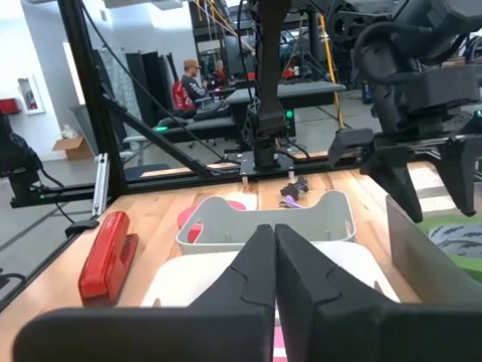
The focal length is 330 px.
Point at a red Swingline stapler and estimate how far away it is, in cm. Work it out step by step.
Location: (110, 256)
Opposite edges: (89, 253), (129, 268)
Apparent span = sqrt((129 - 89)**2 + (268 - 253)**2) = 43 px
Actual span ~ 5.7 cm
Depth = focal length * actual span / apparent span = 330 * 5.7 / 43 = 43.7 cm
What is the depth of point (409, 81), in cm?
31.2
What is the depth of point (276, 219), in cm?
46.0
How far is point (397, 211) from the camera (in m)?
0.359
